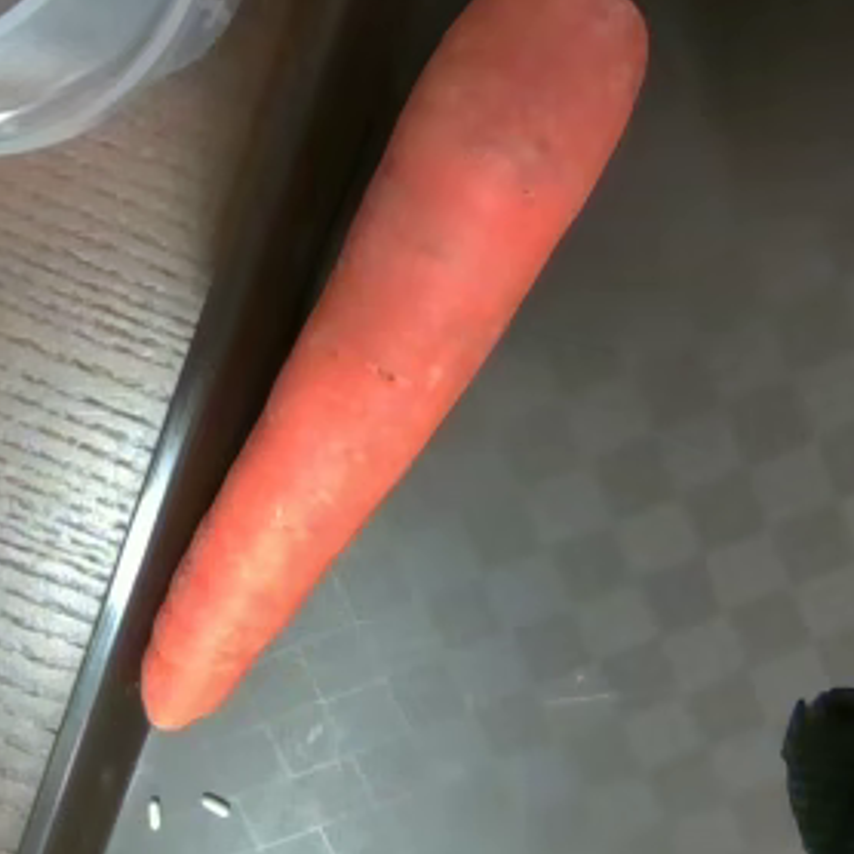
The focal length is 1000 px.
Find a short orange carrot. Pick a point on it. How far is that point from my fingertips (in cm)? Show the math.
Where the fingertips would meet: at (311, 749), depth ≈ 9.5 cm
Short orange carrot: at (520, 102), depth ≈ 13.5 cm
Ahead = object depth - fingertip depth = 13.5 - 9.5 = 4.0 cm
Right of the fingertips ≈ 2.8 cm
Down from the fingertips ≈ -7.3 cm
Distance = sqrt(ahead^2 + right^2 + down^2) = sqrt(4.0^2 + 2.8^2 + (-7.3)^2) = 8.8 cm
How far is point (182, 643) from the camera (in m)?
0.169
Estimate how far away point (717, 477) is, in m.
0.176
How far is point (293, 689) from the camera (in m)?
0.193
